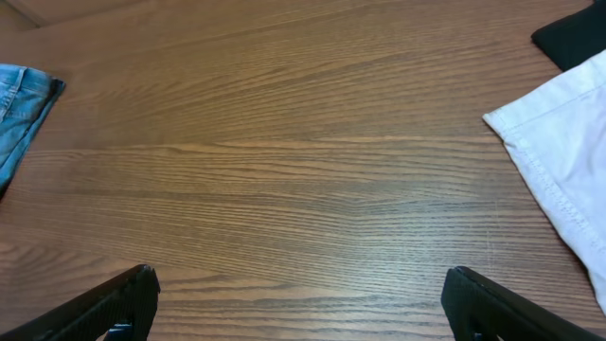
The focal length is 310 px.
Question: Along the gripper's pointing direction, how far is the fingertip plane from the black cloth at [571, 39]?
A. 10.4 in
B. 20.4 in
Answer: A. 10.4 in

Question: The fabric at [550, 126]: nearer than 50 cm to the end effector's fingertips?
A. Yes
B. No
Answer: A. Yes

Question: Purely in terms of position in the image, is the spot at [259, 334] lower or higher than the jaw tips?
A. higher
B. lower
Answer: B. lower

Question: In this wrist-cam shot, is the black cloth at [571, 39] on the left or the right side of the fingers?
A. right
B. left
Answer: A. right

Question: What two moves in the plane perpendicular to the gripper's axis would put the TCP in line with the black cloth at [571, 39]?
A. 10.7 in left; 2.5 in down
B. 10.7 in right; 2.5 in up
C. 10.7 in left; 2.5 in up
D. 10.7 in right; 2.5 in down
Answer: B. 10.7 in right; 2.5 in up

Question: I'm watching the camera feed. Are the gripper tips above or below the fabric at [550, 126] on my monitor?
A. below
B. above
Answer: A. below

